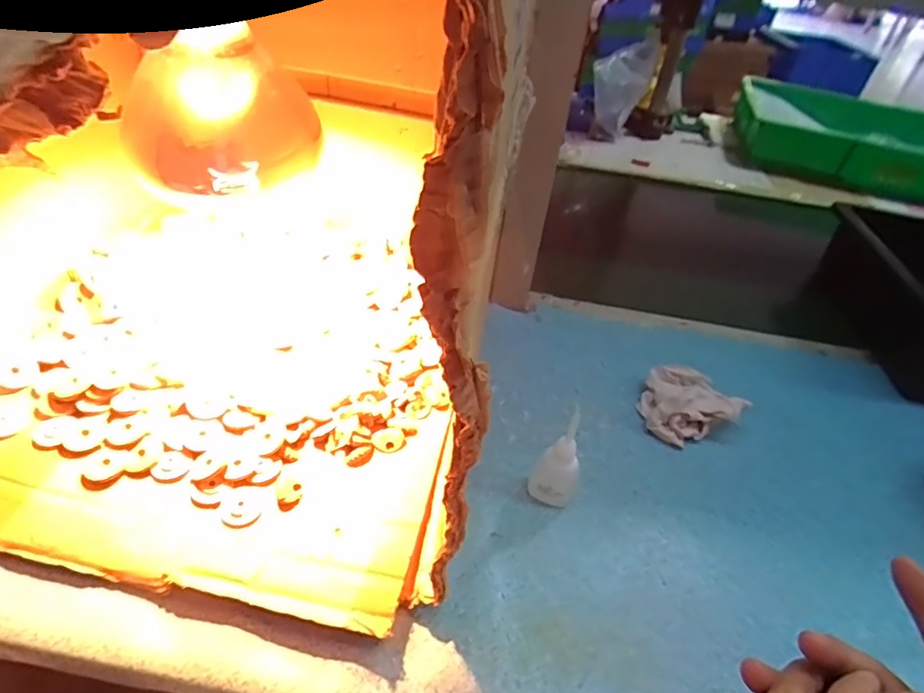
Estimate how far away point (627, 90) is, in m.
0.924
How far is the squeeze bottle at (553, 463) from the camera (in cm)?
39.0
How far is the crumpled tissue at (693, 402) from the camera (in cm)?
47.2
